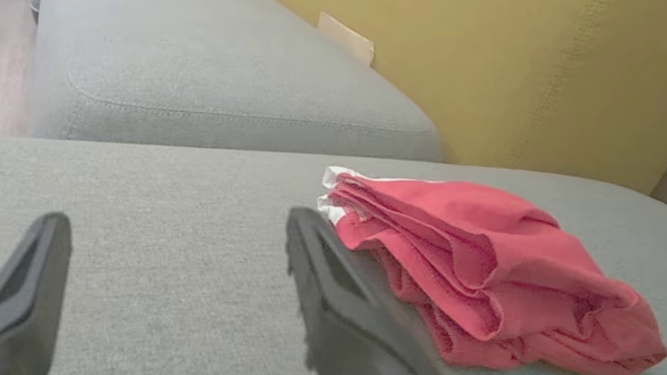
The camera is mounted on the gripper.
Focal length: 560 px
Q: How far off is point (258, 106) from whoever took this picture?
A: Approximately 28.0 in.
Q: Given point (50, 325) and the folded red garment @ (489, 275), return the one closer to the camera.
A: Point (50, 325).
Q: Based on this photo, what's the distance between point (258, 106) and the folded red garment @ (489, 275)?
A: Approximately 18.1 in.
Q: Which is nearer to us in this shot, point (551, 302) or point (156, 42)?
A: Point (551, 302).
